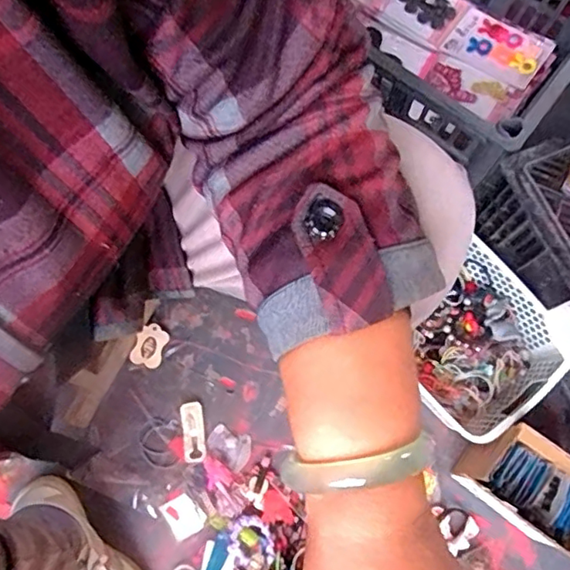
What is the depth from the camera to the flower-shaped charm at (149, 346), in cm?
77.3
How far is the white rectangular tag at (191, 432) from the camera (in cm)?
75.0
